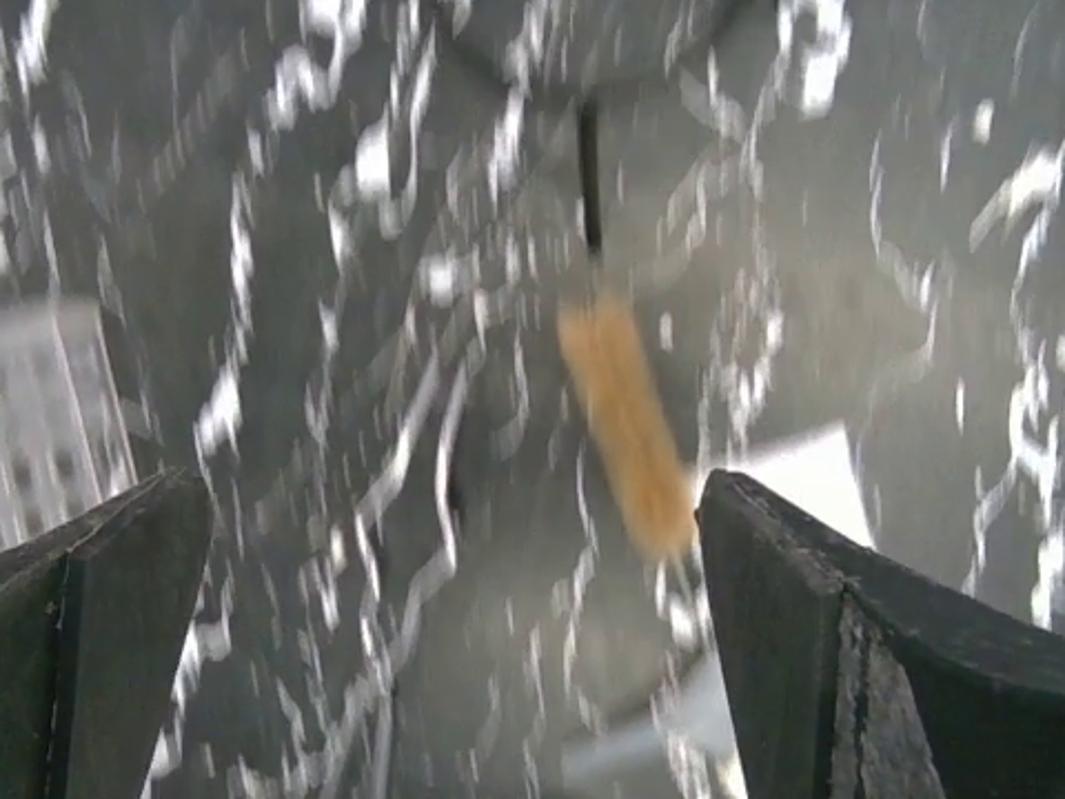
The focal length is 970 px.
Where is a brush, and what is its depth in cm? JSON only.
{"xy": [597, 334], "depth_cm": 32.4}
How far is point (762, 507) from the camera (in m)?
0.121
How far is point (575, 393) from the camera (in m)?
0.346
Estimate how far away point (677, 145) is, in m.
0.336
